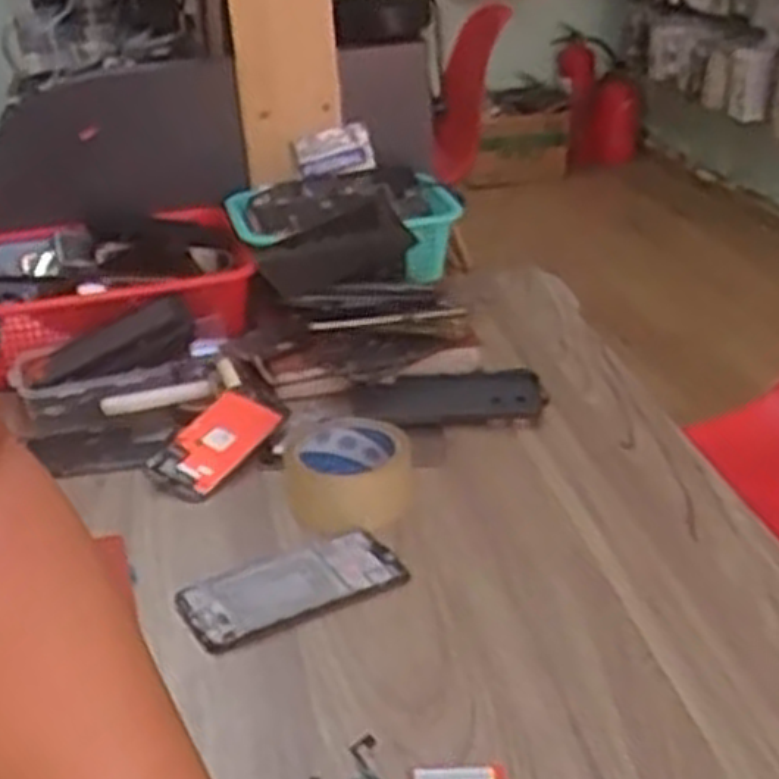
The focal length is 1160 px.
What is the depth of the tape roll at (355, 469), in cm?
91.2
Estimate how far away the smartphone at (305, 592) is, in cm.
82.7
